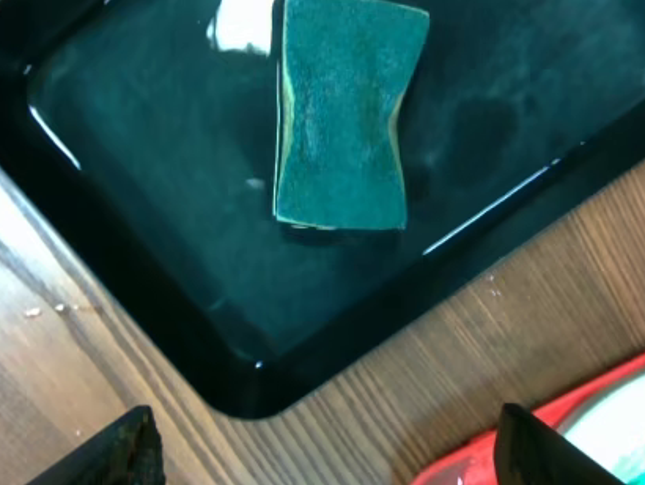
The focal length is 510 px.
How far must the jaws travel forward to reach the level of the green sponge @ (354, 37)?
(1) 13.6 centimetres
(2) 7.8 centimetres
(1)
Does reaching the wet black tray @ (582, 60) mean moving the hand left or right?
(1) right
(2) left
(1)
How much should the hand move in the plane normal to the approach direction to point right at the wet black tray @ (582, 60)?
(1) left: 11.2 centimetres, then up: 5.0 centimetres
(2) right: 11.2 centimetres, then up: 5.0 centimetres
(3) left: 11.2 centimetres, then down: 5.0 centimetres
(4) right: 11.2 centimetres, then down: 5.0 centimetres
(2)
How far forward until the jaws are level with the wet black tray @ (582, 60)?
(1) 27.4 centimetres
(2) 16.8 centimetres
(2)
